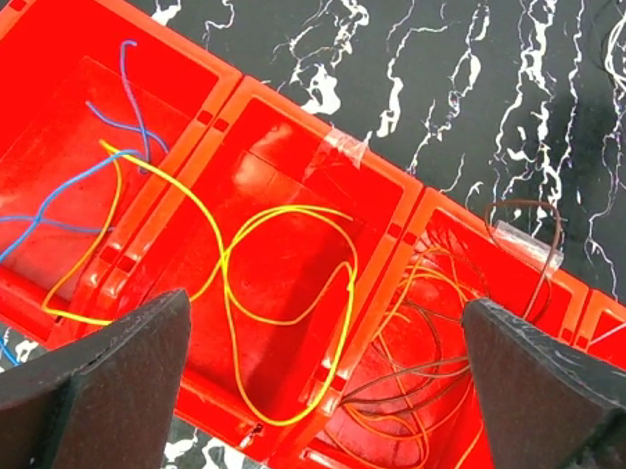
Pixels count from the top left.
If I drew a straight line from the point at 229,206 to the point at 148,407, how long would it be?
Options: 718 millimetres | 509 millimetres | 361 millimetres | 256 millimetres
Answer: 256 millimetres
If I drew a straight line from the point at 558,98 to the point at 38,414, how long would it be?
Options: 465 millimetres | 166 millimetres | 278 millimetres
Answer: 465 millimetres
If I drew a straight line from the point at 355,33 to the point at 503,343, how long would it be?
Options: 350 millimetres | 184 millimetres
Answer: 350 millimetres
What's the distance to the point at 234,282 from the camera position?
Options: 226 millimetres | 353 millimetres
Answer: 353 millimetres
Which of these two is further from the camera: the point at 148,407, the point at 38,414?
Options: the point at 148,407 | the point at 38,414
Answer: the point at 148,407
